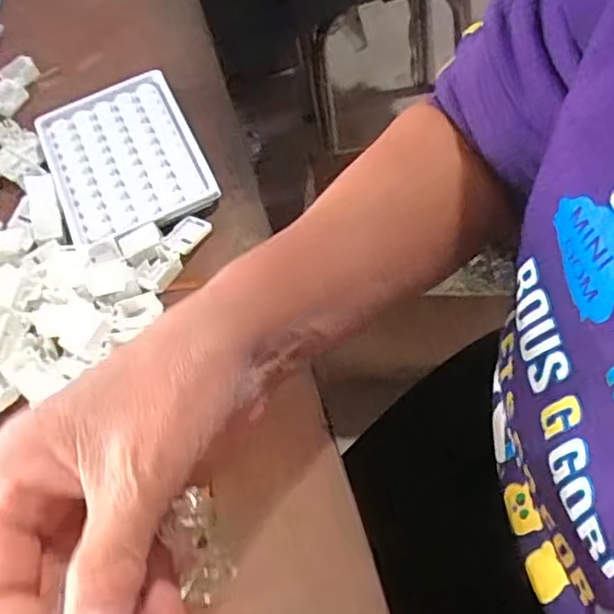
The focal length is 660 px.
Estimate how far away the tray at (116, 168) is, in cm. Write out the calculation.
Endpoints: (56, 191), (194, 135)
True size ≈ 9.8 cm
Size in pixels = √((194 − 56)² + (191 − 135)²) = 149 px
Distance = focal length × true size / size in pixels = 660 × 9.8 / 149 = 43.4 cm
